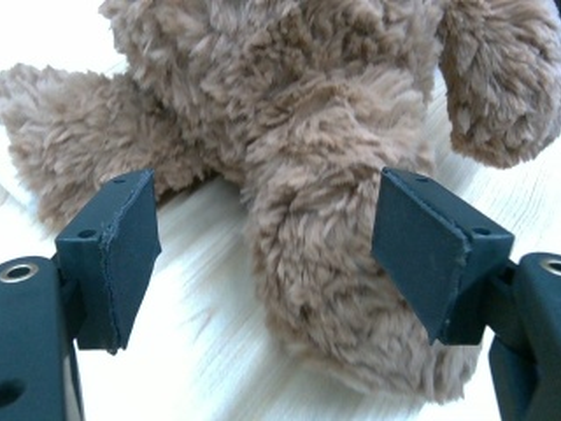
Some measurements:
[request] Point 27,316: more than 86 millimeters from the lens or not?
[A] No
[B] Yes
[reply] [A] No
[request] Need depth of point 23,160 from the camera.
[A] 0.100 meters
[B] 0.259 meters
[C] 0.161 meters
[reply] [C] 0.161 meters
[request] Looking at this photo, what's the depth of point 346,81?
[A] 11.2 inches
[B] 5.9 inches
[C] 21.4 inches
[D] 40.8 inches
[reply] [B] 5.9 inches
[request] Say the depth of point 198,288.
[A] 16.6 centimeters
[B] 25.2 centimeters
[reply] [A] 16.6 centimeters
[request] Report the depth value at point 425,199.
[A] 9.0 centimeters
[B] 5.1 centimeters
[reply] [A] 9.0 centimeters
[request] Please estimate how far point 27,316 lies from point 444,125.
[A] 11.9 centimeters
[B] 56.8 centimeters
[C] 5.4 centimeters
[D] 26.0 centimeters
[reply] [D] 26.0 centimeters
